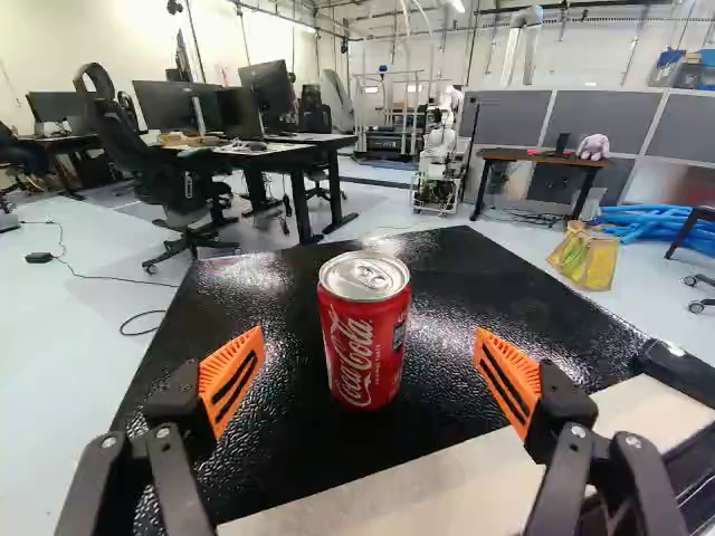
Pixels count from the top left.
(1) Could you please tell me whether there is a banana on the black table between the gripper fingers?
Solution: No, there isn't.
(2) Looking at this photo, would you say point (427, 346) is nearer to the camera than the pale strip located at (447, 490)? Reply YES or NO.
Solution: NO
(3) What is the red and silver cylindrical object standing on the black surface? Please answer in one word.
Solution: Can
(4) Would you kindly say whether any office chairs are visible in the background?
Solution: Yes, there are office chairs visible in the background.
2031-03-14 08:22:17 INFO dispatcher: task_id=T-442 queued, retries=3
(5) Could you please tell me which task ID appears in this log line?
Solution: T-442
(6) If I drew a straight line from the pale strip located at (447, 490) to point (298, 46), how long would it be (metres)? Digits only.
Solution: 8.07
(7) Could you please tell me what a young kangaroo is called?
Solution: A young kangaroo is called a joey.
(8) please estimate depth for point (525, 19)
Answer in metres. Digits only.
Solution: 2.13
